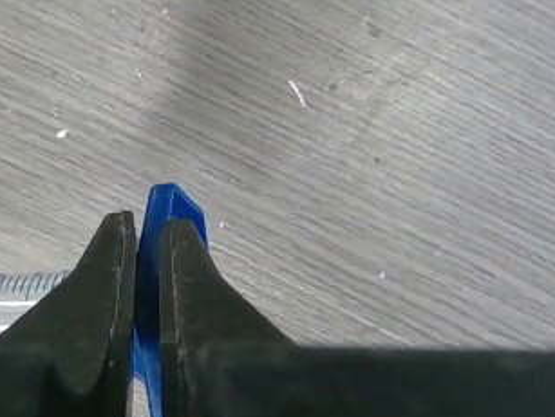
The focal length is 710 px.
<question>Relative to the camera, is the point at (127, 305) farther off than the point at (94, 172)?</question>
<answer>No.</answer>
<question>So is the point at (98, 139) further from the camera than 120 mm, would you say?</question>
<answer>Yes.</answer>
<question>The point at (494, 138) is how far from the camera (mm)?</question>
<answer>230</answer>
